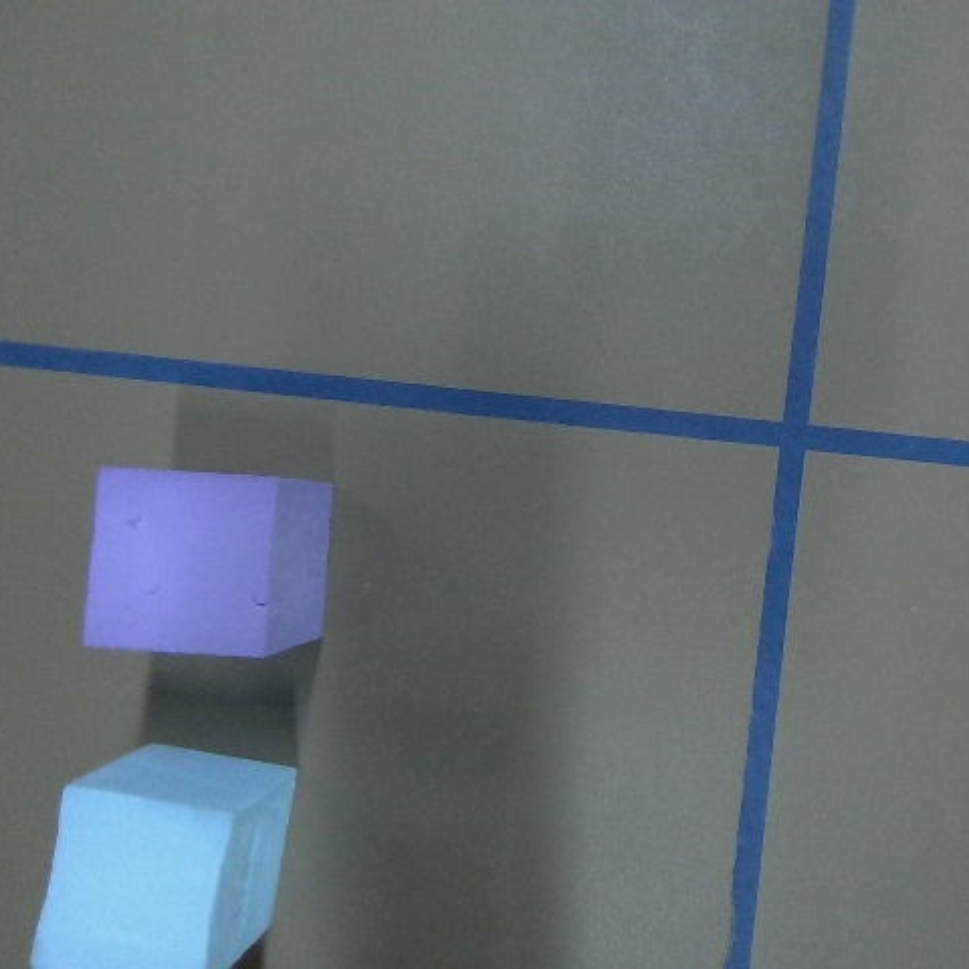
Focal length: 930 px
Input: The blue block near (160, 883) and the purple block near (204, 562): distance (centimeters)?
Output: 9.9 centimeters
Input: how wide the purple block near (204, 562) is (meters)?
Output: 0.080 meters
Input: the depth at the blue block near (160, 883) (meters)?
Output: 0.284 meters
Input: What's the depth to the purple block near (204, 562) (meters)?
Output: 0.302 meters
